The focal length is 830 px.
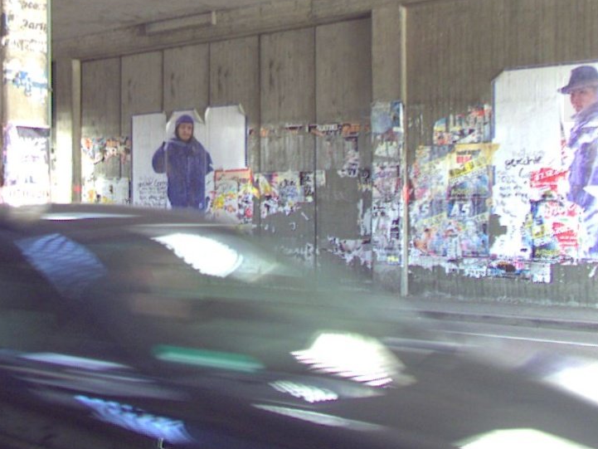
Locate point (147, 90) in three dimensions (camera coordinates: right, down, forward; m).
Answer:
(-2.97, -2.59, 16.10)

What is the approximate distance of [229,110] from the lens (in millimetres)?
15215

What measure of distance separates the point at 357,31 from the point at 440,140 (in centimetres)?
227

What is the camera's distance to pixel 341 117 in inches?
558

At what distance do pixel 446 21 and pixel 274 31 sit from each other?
2965 mm

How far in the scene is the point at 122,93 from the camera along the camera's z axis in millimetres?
16402

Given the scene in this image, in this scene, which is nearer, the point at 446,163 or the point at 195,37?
the point at 446,163

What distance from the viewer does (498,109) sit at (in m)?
13.0

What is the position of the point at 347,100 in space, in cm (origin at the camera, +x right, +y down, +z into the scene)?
(76, -199, 1410)

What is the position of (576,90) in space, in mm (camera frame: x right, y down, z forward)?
(3718, -1810, 12466)

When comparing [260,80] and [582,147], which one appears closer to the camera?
[582,147]

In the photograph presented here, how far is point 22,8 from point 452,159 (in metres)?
8.29

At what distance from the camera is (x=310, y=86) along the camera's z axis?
47.4 ft

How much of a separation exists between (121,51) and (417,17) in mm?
5897

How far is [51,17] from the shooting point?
6.69 meters

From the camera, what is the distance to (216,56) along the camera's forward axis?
1532 centimetres

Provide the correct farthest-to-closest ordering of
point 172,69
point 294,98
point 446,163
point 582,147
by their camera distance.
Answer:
point 172,69
point 294,98
point 446,163
point 582,147

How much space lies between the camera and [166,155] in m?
15.9

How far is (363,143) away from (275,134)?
1.64 m

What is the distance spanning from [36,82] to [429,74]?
8090 mm

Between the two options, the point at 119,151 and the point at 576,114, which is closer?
the point at 576,114

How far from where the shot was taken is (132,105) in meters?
16.3

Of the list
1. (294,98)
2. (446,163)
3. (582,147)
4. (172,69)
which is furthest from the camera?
(172,69)
